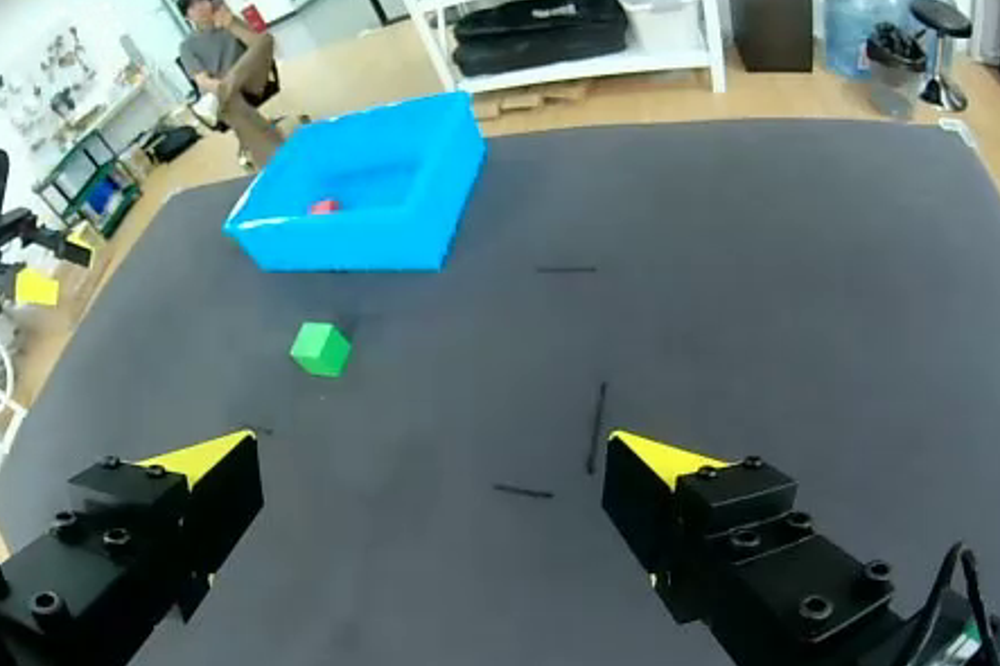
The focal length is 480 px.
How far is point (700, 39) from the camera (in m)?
1.452
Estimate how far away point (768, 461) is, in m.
0.202
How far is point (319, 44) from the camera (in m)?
3.836
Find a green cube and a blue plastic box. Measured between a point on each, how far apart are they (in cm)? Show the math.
Green cube: pixel (321, 348), depth ~ 34.6 cm
Blue plastic box: pixel (396, 165), depth ~ 52.1 cm
Offset across the image ~ 18.0 cm
Depth offset = 52.1 - 34.6 = 17.5 cm
Straight-line distance = sqrt(offset across the image**2 + depth offset**2) = sqrt(18.0**2 + 17.5**2) = 25.1 cm
